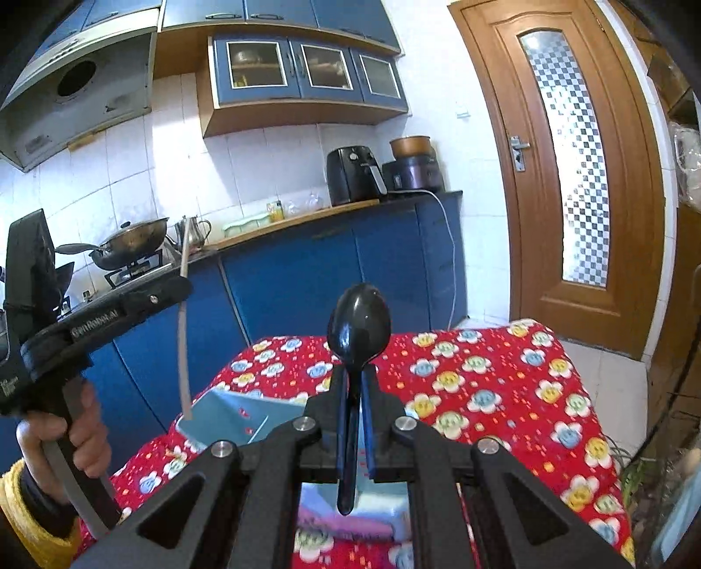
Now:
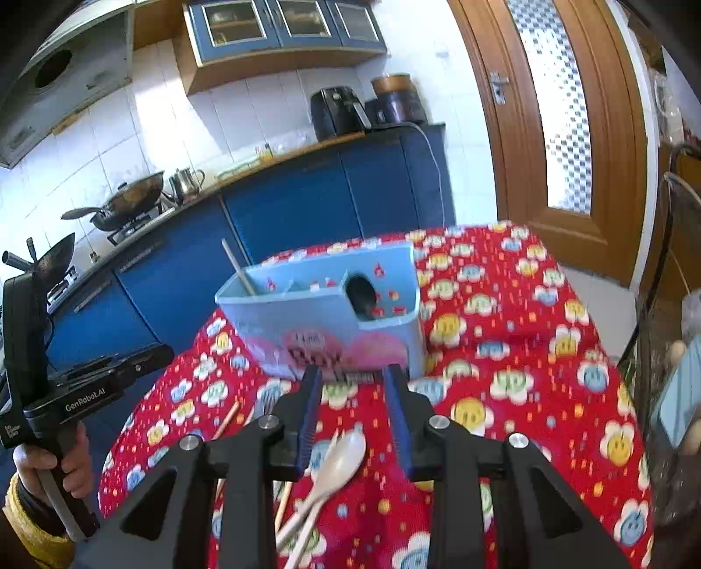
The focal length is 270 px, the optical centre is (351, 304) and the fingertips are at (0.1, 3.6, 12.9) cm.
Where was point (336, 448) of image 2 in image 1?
out of view
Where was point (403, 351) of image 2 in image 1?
[388, 528]
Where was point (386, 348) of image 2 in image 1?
[368, 524]
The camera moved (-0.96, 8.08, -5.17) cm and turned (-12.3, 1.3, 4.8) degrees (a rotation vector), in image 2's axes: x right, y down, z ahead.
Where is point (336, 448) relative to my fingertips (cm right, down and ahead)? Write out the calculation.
Match in image 1: out of view, so can't triangulate
Estimated depth ≈ 18.9 cm
Right of the camera ≈ -1.2 cm
Down from the camera ≈ 11.3 cm
From the fingertips = (right, down, depth) - fingertips = (-1.2, 11.3, 18.9) - (0.1, 3.6, 12.9) = (-1.3, 7.7, 6.0) cm
Is that point where the fingertips would close? no
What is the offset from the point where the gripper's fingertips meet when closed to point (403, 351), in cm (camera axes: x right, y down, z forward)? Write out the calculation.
Match in image 1: (388, 528)
Lens distortion: too large to triangulate
Estimated depth ≈ 22.0 cm
Right of the camera ≈ 4.3 cm
Down from the camera ≈ 4.0 cm
From the fingertips = (right, down, depth) - fingertips = (4.3, 4.0, 22.0) - (0.1, 3.6, 12.9) = (4.2, 0.4, 9.1) cm
Is that point where the fingertips would close? no
